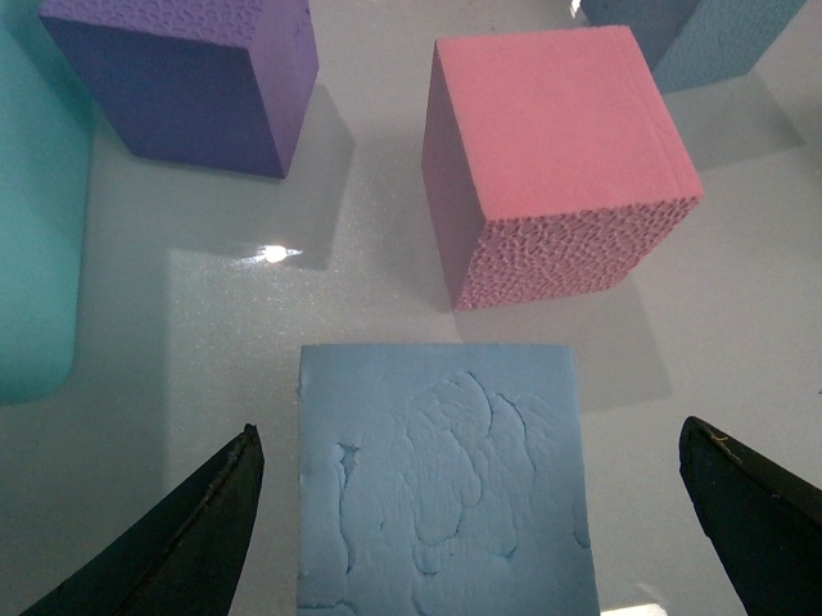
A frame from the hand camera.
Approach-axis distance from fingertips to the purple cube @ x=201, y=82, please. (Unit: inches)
It's 3.4 in.
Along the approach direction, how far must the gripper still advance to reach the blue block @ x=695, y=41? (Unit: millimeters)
147 mm from the fingertips.
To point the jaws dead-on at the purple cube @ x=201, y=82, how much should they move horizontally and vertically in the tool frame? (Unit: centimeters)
Move the gripper 7.0 cm to the left and 5.4 cm up.
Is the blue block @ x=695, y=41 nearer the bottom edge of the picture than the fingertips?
No.
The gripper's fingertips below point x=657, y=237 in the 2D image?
Yes.
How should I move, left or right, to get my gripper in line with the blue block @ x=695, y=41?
For the blue block @ x=695, y=41, it's right.
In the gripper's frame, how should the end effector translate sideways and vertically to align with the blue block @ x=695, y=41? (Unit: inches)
To line the gripper up with the blue block @ x=695, y=41 in its own frame, it should move 4.0 in to the right and 2.5 in up.
